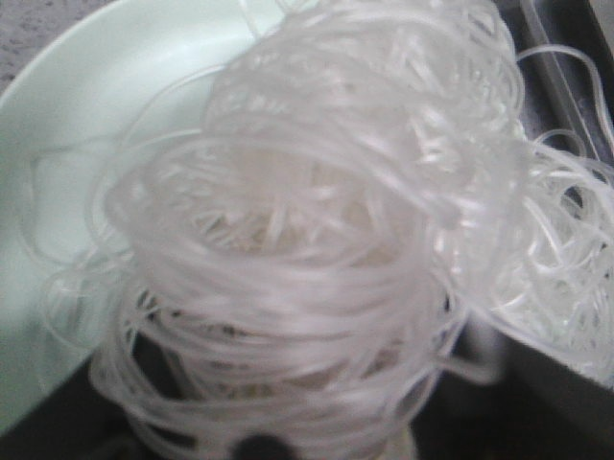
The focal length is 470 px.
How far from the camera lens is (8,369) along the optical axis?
0.389 ft

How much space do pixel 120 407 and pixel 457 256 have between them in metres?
0.091

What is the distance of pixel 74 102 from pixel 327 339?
101 millimetres

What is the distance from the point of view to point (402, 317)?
93 millimetres

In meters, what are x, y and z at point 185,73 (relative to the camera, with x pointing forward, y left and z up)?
(0.153, 0.039, 0.044)

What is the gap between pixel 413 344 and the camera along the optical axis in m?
0.086

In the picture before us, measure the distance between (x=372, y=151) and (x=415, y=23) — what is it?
0.194 ft

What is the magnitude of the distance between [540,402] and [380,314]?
0.032 metres

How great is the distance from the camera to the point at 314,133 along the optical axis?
0.115 m

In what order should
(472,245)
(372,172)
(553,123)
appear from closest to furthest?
(372,172) → (472,245) → (553,123)

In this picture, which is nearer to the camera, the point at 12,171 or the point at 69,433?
the point at 69,433

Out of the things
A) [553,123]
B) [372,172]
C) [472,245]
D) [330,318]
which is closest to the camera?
[330,318]

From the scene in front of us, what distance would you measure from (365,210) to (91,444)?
6.8cm

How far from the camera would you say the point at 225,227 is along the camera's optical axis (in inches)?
4.41

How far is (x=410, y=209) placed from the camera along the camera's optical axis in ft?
0.364

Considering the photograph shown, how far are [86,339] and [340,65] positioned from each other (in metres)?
0.103

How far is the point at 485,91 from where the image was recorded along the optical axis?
16.8 centimetres

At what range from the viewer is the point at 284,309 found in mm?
90

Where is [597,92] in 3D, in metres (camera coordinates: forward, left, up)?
(0.192, -0.117, 0.047)

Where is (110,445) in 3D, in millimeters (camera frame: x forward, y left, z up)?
(66, 27, -33)

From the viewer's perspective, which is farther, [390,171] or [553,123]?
[553,123]

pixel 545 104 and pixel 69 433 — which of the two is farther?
pixel 545 104

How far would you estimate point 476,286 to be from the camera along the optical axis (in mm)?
141
